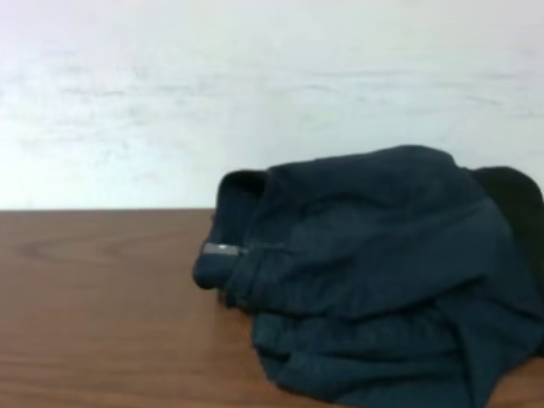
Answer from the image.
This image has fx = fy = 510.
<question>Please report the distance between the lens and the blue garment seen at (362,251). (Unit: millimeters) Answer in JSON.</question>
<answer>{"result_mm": 406}</answer>
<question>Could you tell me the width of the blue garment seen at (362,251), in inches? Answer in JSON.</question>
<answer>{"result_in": 10.1}</answer>
